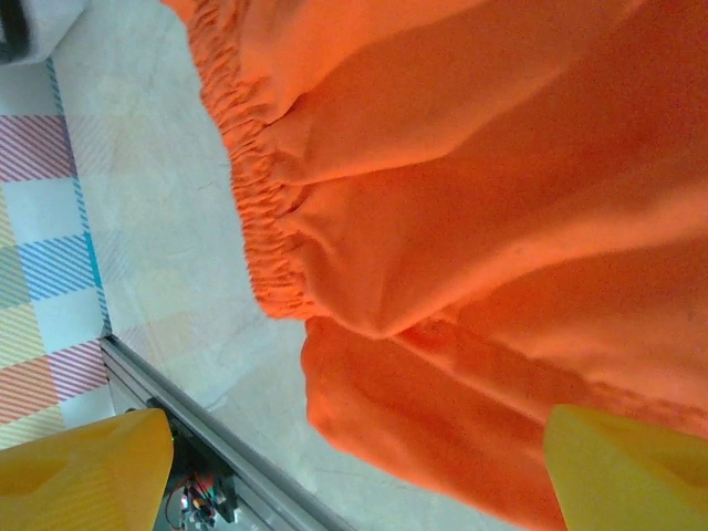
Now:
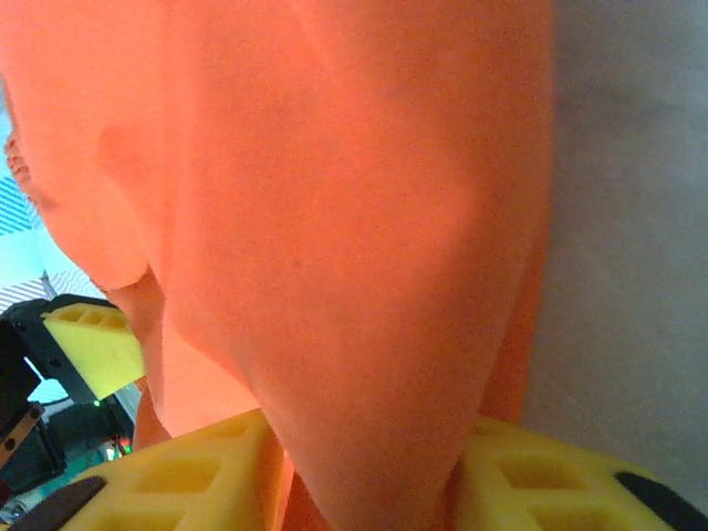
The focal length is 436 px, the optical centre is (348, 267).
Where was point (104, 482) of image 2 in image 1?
on the gripper
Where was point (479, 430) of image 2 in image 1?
on the gripper
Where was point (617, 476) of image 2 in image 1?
on the gripper
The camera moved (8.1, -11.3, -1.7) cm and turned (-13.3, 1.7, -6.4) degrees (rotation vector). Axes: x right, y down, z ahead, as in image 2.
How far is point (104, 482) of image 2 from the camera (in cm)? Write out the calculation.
Same point in image 1: it moves with the camera, so can't triangulate
Depth by eye ≈ 6.3 cm
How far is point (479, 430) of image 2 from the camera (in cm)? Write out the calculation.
Same point in image 1: it moves with the camera, so can't triangulate
Depth by eye ≈ 7.7 cm
